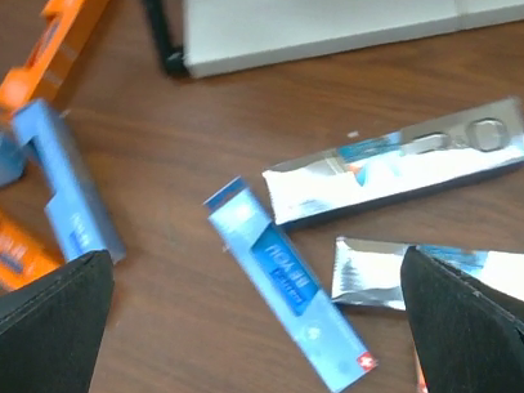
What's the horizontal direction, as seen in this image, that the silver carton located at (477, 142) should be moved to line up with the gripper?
Left

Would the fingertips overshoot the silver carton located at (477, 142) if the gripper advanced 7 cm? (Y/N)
N

